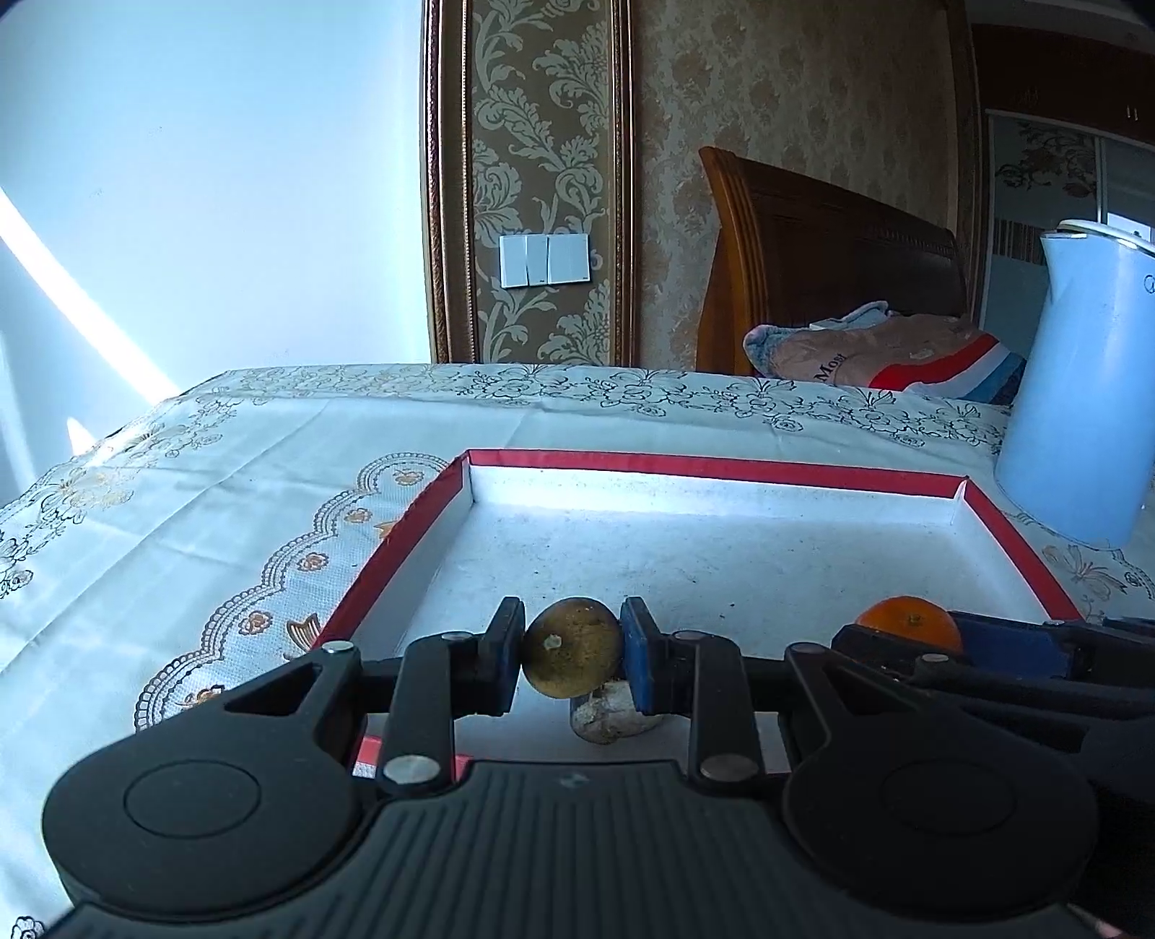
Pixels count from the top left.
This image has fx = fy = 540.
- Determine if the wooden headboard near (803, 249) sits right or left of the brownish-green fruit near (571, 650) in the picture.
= right
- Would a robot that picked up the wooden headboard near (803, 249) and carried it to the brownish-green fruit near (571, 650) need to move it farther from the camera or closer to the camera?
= closer
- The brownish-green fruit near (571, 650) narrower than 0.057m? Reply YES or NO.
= YES
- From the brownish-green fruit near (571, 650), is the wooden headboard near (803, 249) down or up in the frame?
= up
